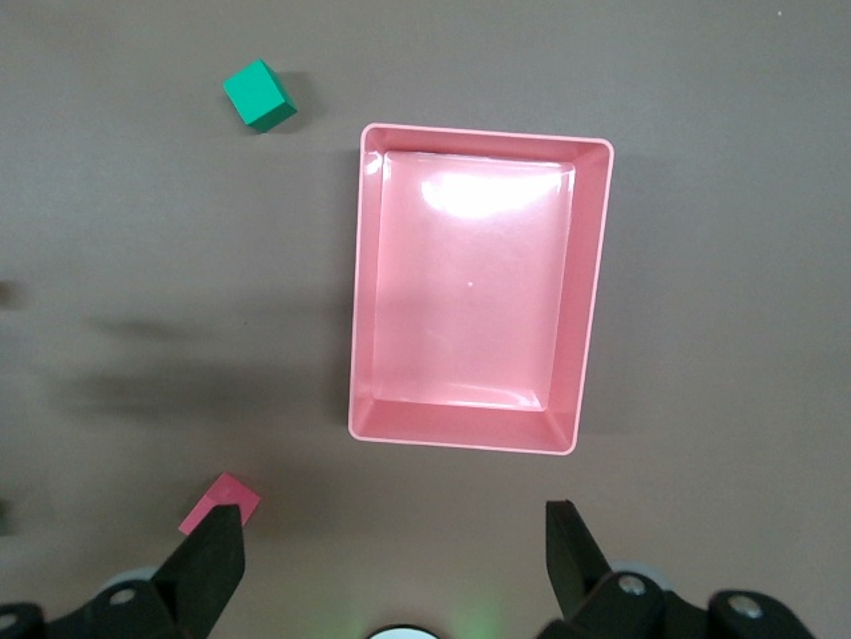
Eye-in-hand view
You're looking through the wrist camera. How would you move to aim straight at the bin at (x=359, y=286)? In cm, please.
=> Correction is 5.7 centimeters left and 5.2 centimeters up.
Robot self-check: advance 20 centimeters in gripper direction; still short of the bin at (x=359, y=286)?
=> Yes
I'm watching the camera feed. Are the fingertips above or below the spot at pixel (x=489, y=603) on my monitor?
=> The fingertips appear above the spot at pixel (x=489, y=603) in the 2D image.
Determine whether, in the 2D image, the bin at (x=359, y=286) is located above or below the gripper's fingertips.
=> In the 2D image, the bin at (x=359, y=286) is above the gripper's fingertips.
